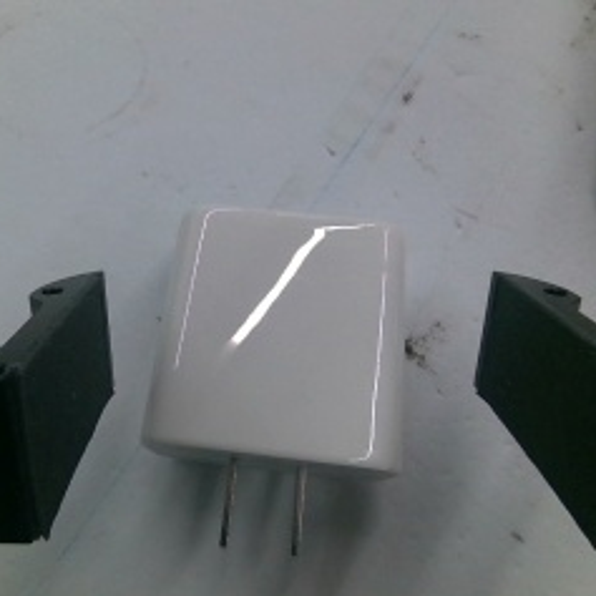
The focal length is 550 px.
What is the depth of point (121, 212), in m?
0.143
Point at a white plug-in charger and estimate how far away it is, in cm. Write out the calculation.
Position in the image: (275, 343)
Edges: (156, 366), (399, 392)
Size in the image = √((399 - 156)² + (392 - 366)²) = 244 px
Physical size ≈ 4.4 cm
Distance = focal length × physical size / size in the image = 550 × 4.4 / 244 = 9.9 cm
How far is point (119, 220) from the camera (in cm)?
14.2
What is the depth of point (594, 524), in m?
0.073
